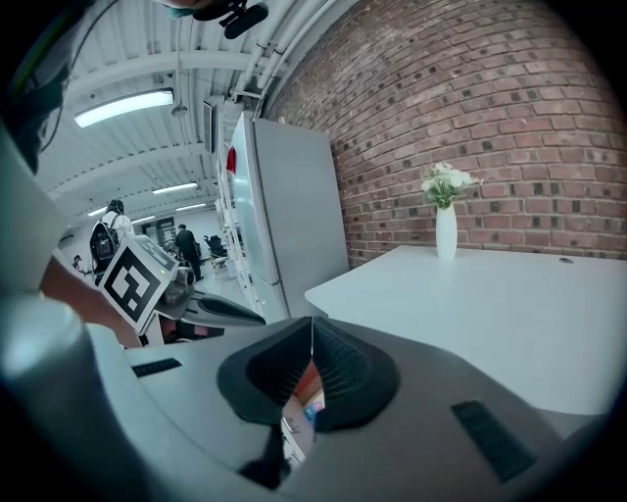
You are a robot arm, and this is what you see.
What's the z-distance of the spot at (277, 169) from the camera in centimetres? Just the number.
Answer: 67.0
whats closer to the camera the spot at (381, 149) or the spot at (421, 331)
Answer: spot at (421, 331)
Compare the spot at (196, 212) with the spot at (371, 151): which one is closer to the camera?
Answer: spot at (371, 151)
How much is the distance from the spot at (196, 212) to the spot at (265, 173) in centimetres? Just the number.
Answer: 553.4
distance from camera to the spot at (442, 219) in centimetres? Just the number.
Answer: 41.1
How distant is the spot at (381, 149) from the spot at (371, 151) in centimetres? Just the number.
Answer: 6.4
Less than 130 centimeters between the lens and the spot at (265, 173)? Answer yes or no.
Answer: yes
